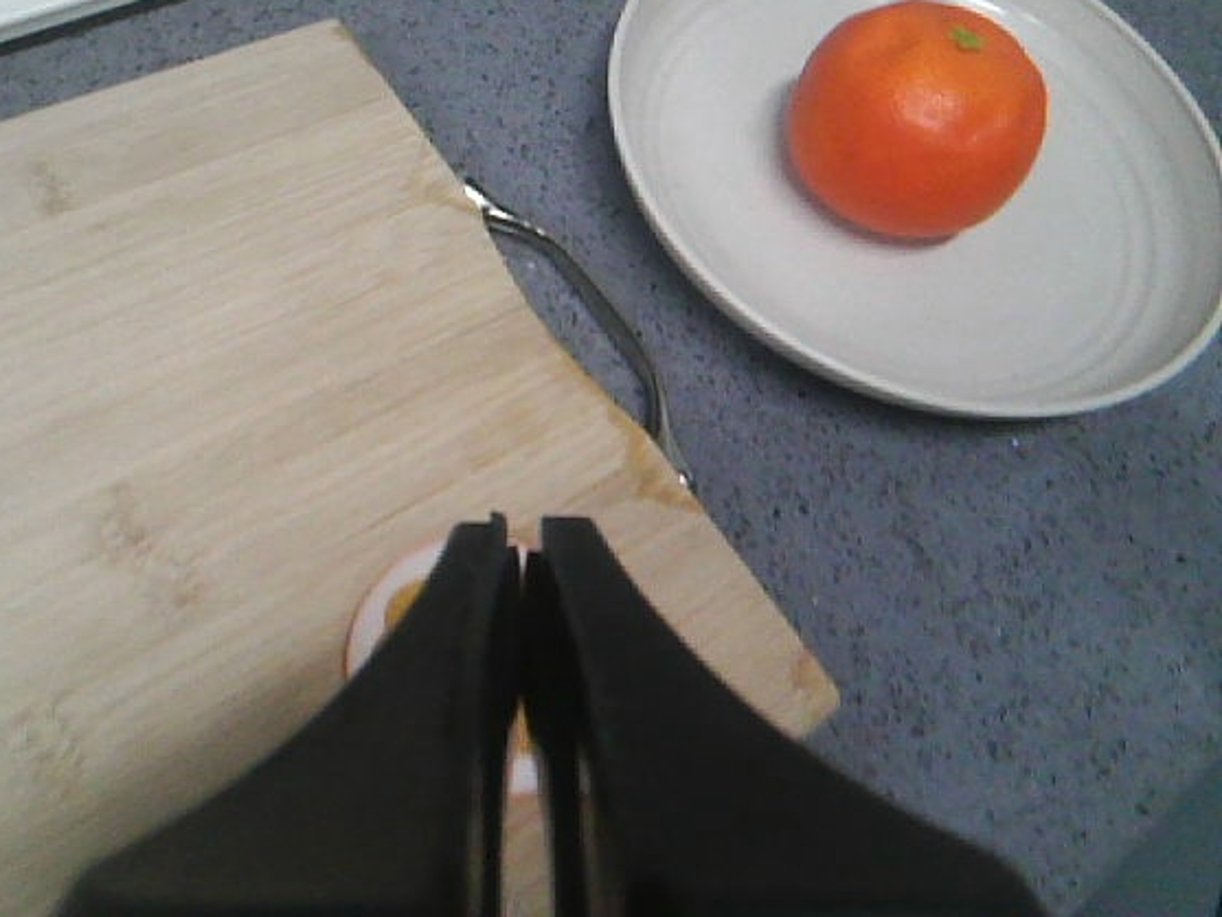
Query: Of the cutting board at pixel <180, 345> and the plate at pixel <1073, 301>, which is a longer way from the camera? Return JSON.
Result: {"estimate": "plate"}
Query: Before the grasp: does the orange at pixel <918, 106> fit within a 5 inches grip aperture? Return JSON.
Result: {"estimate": true}
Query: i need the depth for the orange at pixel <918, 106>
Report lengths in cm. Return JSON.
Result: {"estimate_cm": 29.6}
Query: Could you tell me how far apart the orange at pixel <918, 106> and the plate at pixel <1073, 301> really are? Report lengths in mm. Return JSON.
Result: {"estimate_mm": 92}
